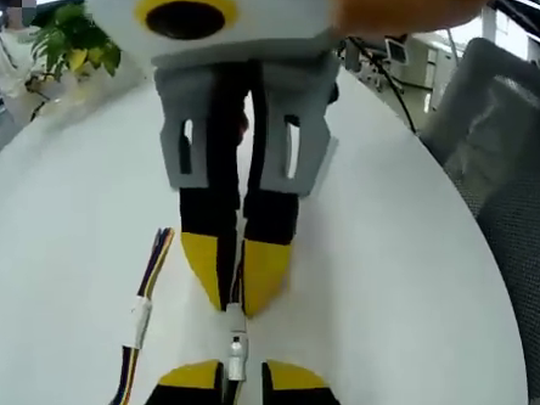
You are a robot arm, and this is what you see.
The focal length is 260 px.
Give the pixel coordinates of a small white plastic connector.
<237, 349>

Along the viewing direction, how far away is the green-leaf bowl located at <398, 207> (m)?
not visible

